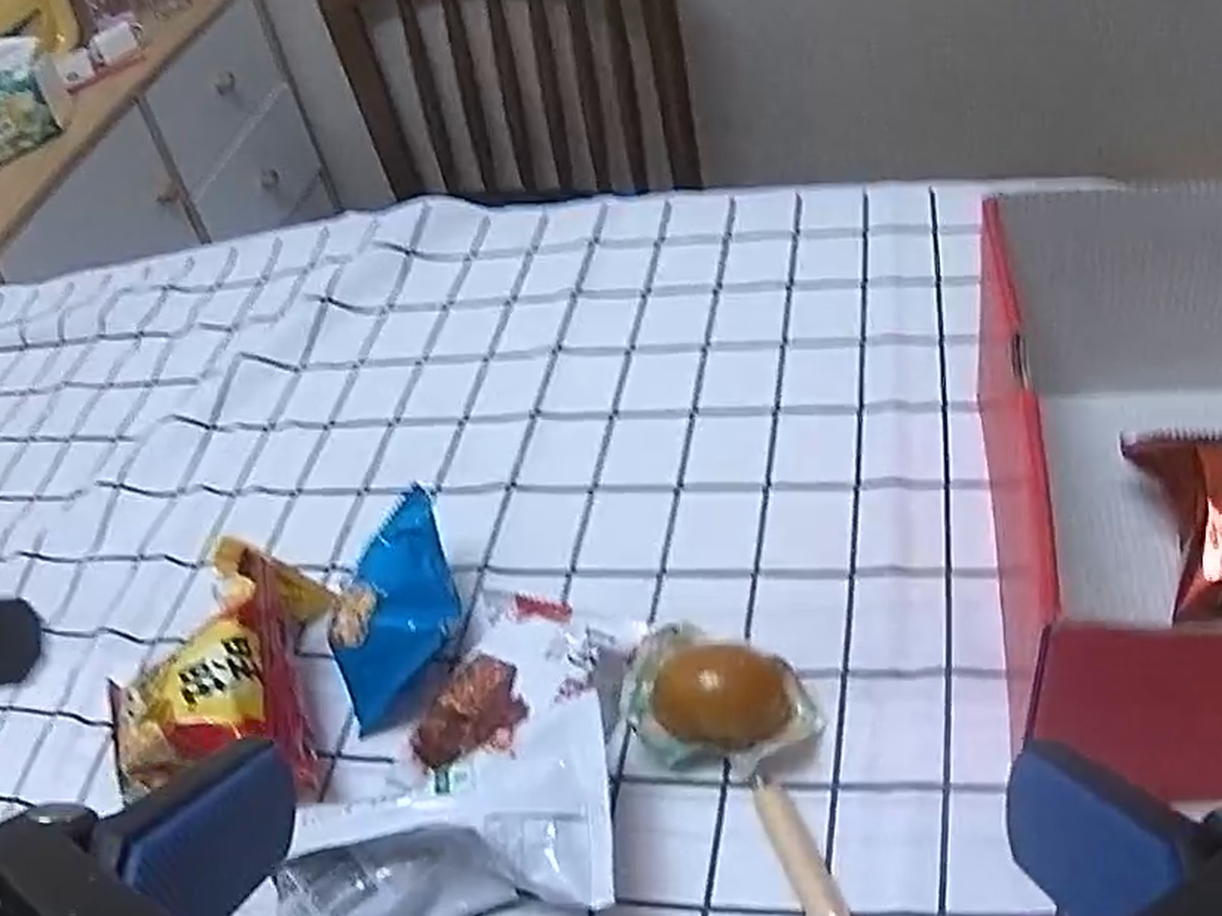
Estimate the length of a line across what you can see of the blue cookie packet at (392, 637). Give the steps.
Real size ~ 8.2 cm
Edge pixels: (353, 721), (440, 534)
Apparent size = sqrt((440 - 353)**2 + (721 - 534)**2) = 206 px
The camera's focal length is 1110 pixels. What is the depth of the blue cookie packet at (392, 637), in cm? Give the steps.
Depth = focal length * real size / apparent size = 1110 * 8.2 / 206 = 44.2 cm
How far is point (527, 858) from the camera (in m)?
0.318
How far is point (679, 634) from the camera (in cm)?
39.3
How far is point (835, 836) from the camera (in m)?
0.354
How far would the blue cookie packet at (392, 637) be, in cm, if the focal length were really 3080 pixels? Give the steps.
Depth = focal length * real size / apparent size = 3080 * 8.2 / 206 = 122.6 cm
